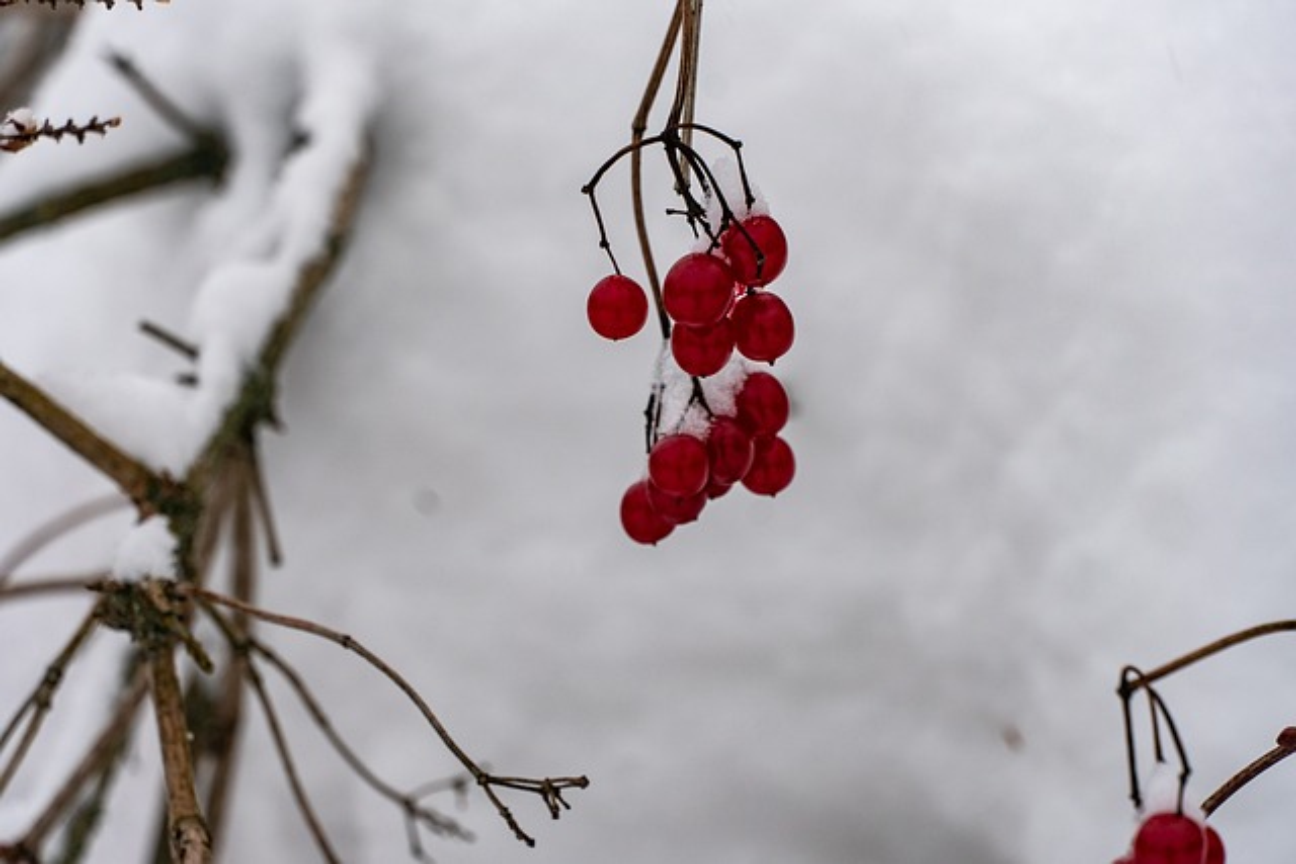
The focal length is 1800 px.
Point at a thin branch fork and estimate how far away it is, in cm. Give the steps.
Position in the image: (414, 697)
Edge pixels: (183, 583), (559, 810)
Apparent size = sqrt((559 - 183)^2 + (810 - 583)^2) = 439 px
Real size ≈ 6.8 cm
Depth = focal length * real size / apparent size = 1800 * 6.8 / 439 = 27.9 cm
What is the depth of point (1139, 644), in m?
0.352
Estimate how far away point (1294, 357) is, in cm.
35.1
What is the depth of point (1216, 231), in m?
0.364
